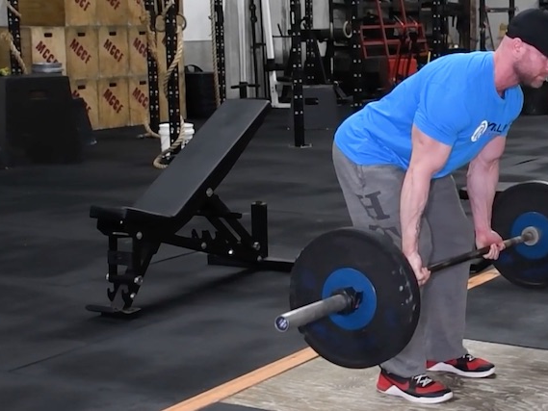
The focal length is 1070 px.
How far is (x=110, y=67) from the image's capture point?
1054 centimetres

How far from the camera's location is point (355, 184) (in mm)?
2741

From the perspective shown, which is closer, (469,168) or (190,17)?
(469,168)

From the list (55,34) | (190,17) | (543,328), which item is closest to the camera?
(543,328)

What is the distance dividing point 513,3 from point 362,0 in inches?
69.3

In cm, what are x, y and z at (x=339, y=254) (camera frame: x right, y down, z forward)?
(15, 11, 247)

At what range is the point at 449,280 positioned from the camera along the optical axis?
2.87 meters

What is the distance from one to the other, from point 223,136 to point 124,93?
21.7 feet

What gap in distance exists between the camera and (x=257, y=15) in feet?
40.7

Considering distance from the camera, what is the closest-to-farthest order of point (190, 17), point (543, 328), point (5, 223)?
1. point (543, 328)
2. point (5, 223)
3. point (190, 17)

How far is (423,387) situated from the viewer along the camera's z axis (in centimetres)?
282

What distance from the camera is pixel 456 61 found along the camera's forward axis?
2555mm

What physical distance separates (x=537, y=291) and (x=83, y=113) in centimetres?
584

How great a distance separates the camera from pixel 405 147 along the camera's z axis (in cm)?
266

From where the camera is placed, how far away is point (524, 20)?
2.42 metres

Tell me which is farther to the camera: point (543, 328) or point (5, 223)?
point (5, 223)

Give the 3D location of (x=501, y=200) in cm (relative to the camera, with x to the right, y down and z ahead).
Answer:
(69, -1, 321)

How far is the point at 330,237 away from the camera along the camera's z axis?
2.46 metres

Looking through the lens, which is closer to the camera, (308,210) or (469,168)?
(469,168)

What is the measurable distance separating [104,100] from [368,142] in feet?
26.7

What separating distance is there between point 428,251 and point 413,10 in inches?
415

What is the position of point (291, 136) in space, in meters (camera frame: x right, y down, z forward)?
(0.16, -0.64, 9.79)

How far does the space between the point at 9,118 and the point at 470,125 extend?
5.89m
